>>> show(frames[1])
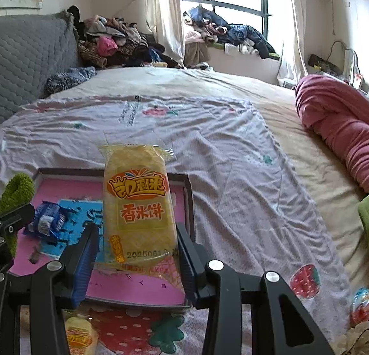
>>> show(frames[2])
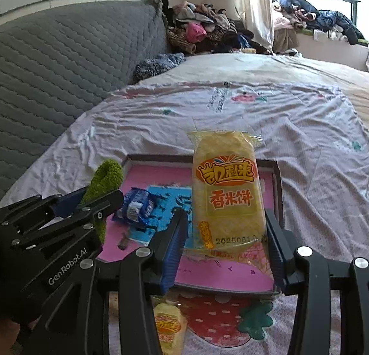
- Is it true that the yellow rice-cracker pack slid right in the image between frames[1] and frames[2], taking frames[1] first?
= yes
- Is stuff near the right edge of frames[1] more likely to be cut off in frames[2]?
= yes
